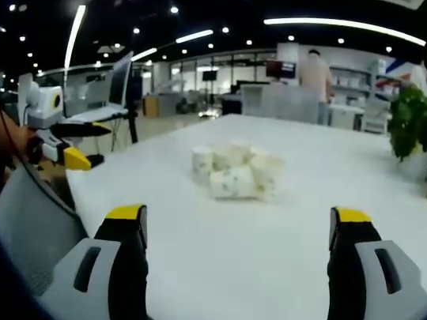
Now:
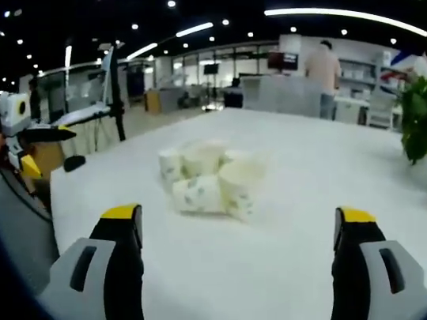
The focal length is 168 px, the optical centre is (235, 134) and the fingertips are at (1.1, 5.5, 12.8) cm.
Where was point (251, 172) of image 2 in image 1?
[274, 162]
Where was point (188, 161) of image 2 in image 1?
[218, 157]
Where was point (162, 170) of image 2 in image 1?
[194, 165]
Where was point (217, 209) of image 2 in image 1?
[248, 194]
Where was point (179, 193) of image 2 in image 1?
[215, 182]
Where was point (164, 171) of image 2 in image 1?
[197, 165]
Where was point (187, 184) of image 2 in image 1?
[223, 174]
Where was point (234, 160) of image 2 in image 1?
[257, 154]
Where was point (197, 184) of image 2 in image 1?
[231, 174]
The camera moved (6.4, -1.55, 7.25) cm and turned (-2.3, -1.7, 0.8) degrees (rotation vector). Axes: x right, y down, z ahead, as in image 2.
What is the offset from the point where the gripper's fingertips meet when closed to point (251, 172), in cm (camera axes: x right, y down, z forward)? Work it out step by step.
Match in image 1: (274, 162)
Lens distortion: too large to triangulate
Depth ≈ 25.1 cm
Right of the camera = (x − centre x) × depth / focal length = (251 − 235) × 25.1 / 168 = 2.4 cm
Down from the camera = (y − centre y) × depth / focal length = (172 − 134) × 25.1 / 168 = 5.7 cm
Offset = (right, down, depth) − fingertips = (2.4, 5.7, 25.1) − (1.1, 5.5, 12.8) = (1.3, 0.2, 12.3) cm
Would the fingertips close on that exact spot? no
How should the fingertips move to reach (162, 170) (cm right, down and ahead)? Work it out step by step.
Match in image 1: (194, 165)
Lens distortion: too large to triangulate
Depth ≈ 30.5 cm
Right of the camera ≈ -14.4 cm
Down from the camera ≈ 7.0 cm
Offset = (right, down, depth) − fingertips = (-14.4, 7.0, 30.5) − (1.1, 5.5, 12.8) = (-15.5, 1.5, 17.7) cm
Would the fingertips close on that exact spot? no
